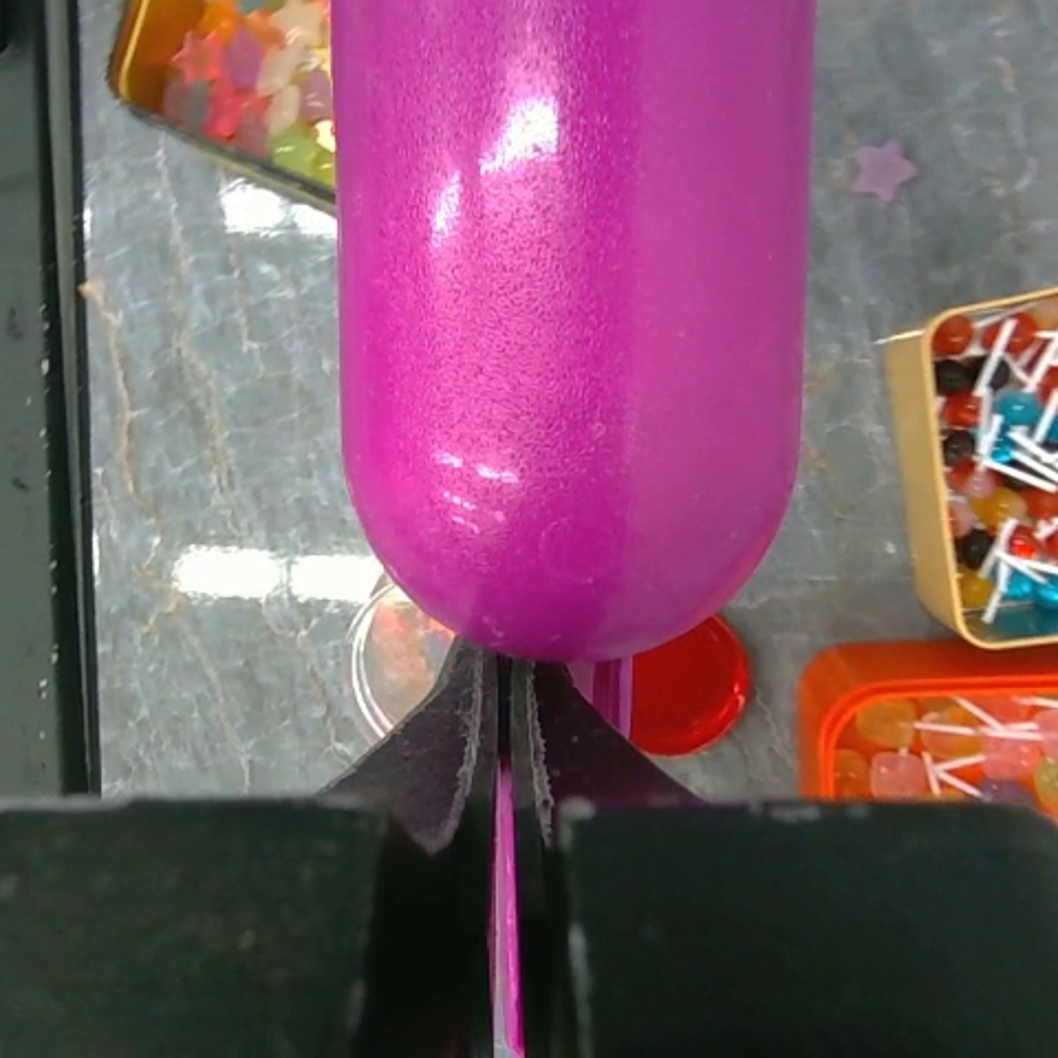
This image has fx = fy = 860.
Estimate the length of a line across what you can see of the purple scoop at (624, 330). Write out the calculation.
True span: about 5.2 cm
Opposite edges: (342, 330), (803, 330)
Span in the image = 803 - 342 = 461 px
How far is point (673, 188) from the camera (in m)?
0.083
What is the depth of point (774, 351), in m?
0.093
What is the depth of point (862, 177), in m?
0.320
